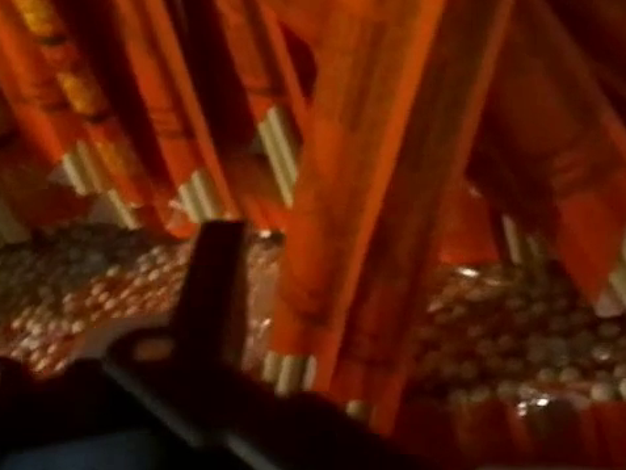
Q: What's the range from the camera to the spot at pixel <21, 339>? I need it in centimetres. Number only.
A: 31.3
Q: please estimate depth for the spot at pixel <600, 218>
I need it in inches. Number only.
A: 7.6
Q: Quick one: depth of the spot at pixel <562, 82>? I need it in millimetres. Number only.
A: 174
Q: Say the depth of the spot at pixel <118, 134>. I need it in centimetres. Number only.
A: 26.1
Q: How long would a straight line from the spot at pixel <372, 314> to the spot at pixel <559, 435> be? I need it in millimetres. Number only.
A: 51
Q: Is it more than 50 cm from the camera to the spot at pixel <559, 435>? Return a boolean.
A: False
